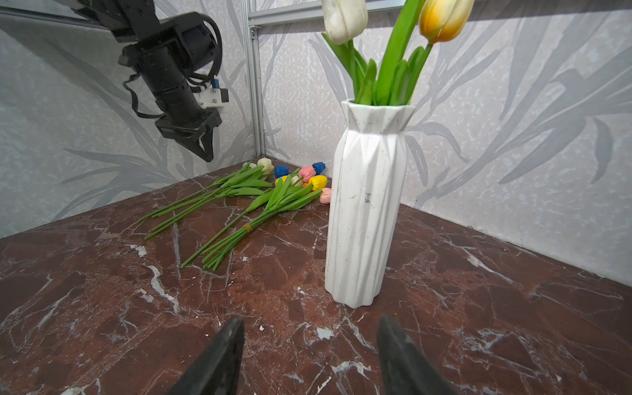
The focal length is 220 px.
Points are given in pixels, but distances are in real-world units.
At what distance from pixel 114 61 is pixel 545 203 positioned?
0.943 m

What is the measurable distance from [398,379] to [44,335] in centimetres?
40.5

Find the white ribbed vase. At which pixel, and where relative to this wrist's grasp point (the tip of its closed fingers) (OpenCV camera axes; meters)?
(366, 211), offset (0.062, -0.038, 0.140)

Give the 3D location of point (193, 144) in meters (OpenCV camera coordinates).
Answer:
(-0.211, -0.095, 0.411)

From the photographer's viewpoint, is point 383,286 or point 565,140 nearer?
point 383,286

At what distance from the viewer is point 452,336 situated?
27.5 cm

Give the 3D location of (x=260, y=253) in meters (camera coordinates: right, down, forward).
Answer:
(-0.083, 0.090, 0.388)

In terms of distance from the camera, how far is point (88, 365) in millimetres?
240

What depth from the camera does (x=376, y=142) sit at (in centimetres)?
21.0

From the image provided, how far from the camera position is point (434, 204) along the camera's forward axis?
1.765ft

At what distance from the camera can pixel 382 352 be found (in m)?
0.087

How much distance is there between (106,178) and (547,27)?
3.062 feet

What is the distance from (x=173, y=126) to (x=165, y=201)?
0.212 m

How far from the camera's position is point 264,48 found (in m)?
0.714

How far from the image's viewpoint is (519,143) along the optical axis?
410mm

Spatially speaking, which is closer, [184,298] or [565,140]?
[184,298]

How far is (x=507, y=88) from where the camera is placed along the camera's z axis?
0.398 metres
